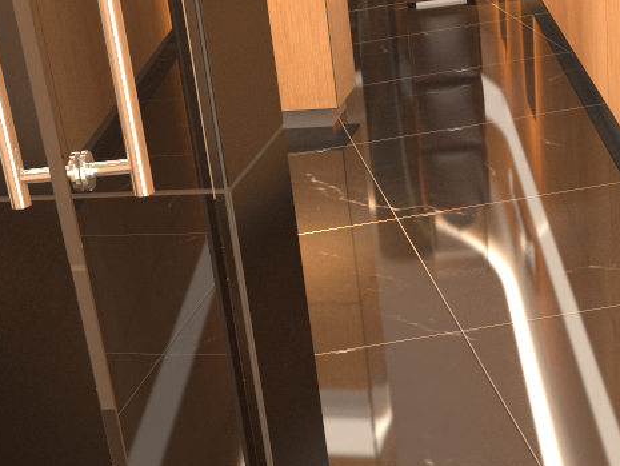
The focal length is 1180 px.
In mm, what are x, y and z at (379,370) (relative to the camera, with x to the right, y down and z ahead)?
(200, 399, 3444)

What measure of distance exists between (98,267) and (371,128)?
4344 millimetres

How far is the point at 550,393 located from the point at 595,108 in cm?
258

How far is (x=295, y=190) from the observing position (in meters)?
4.99

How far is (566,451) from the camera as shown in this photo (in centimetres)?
295

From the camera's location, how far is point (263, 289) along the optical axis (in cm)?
241

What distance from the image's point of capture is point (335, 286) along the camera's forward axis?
4030mm

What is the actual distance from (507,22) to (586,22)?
1.79 meters

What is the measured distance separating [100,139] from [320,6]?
418 cm

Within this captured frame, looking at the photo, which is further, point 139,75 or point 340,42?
point 340,42

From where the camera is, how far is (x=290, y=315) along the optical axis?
259 cm

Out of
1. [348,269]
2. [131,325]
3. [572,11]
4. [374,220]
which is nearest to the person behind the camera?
[131,325]

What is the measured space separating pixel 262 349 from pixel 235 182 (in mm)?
357

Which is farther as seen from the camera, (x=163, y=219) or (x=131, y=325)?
(x=163, y=219)

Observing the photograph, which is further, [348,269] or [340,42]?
[340,42]

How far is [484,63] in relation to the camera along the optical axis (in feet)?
21.4

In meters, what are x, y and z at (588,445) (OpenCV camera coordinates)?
(0.69, 0.53, 2.97)

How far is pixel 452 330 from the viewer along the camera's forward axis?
3626 millimetres

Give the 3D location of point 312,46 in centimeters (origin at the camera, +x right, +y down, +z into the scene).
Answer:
(1, -88, 560)

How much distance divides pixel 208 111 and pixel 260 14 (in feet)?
1.18

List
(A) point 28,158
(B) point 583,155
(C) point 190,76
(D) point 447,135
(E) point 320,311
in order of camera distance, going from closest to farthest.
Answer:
(C) point 190,76
(A) point 28,158
(E) point 320,311
(B) point 583,155
(D) point 447,135

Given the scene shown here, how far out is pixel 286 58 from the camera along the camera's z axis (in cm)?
565

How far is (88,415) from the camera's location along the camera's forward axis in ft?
8.23
